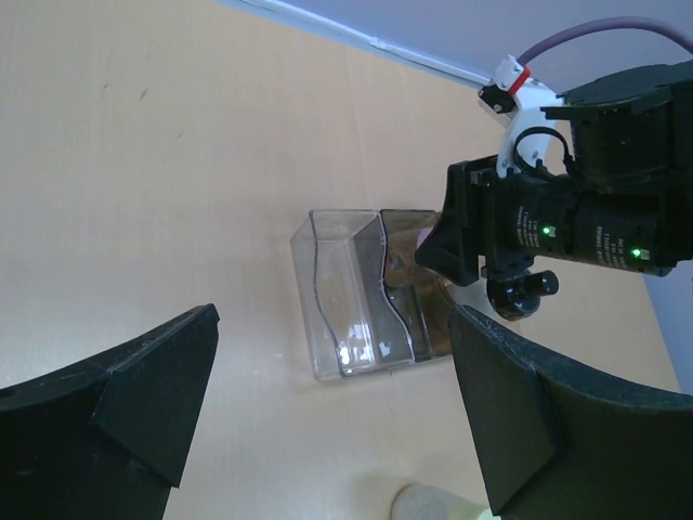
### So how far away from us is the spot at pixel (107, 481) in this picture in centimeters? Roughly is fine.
It's 8 centimetres away.

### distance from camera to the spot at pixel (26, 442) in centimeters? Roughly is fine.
Its depth is about 6 centimetres.

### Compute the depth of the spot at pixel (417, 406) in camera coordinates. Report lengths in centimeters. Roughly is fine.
That's 47 centimetres.

